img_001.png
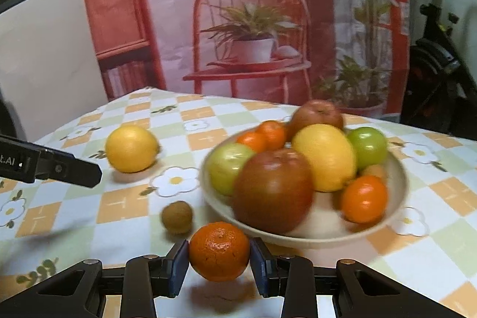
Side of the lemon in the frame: right.
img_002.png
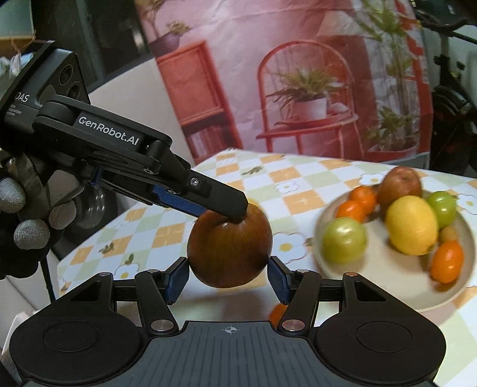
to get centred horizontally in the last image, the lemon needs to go left.
